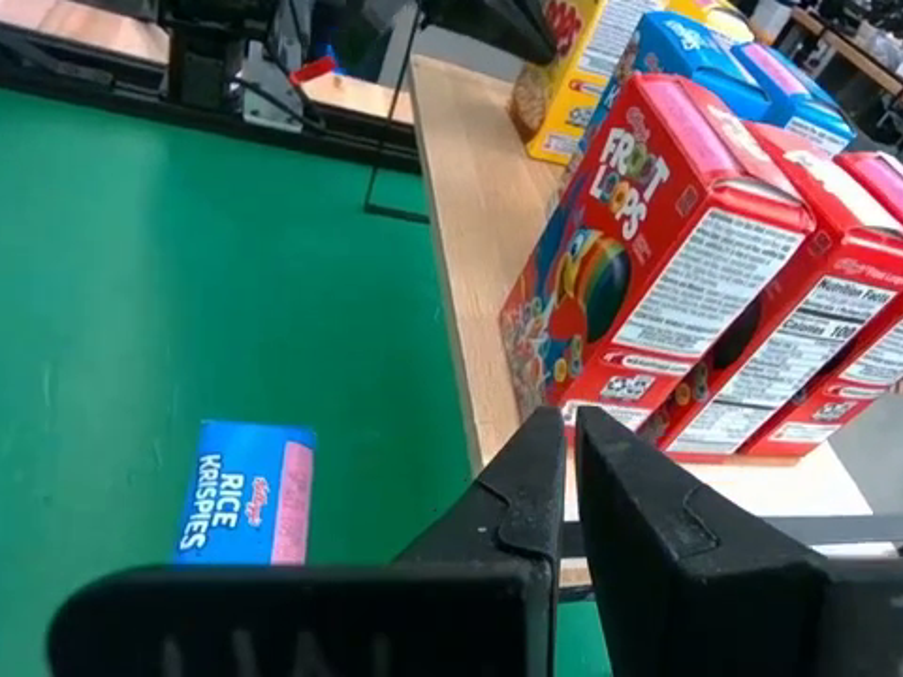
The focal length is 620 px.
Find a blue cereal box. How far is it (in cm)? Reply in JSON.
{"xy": [245, 523], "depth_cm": 19.7}
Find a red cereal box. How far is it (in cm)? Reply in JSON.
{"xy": [858, 262], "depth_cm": 18.9}
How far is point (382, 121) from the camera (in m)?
0.635
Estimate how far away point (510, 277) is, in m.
0.308
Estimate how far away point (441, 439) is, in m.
0.405
